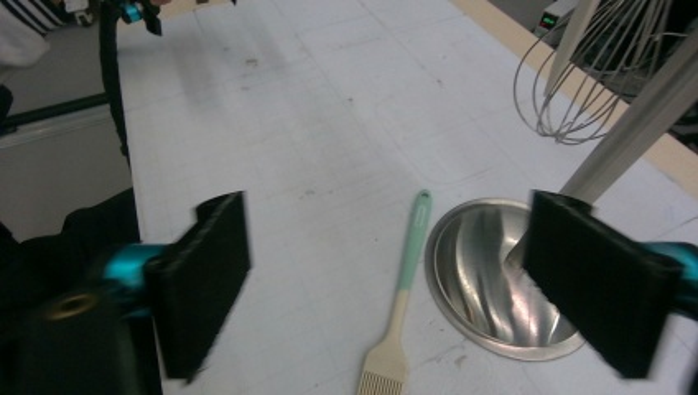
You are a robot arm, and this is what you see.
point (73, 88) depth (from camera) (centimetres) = 143.8
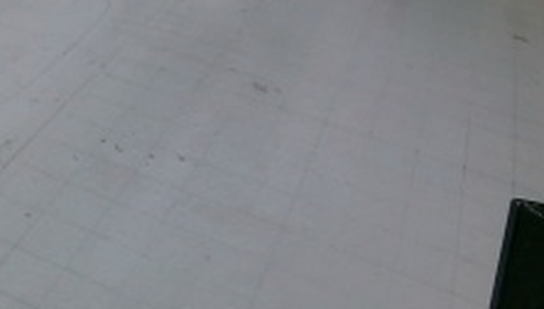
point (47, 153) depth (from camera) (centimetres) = 23.7
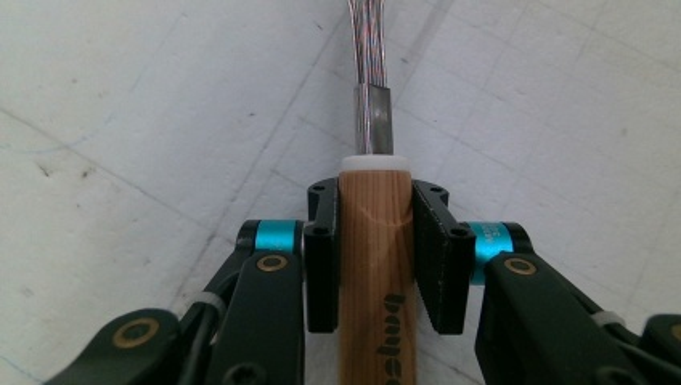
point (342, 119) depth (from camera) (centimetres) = 11.8
